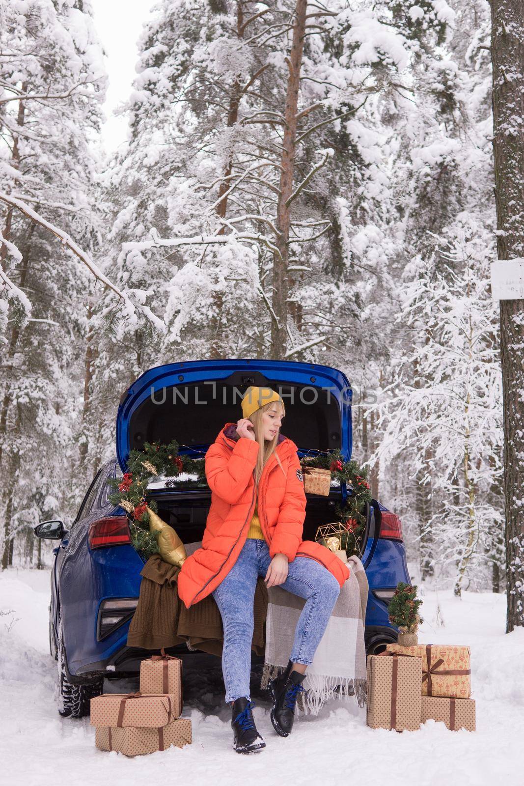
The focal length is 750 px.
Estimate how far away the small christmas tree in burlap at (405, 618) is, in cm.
400.4
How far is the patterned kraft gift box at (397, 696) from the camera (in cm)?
369.7
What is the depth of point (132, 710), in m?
3.38
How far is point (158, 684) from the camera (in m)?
3.60
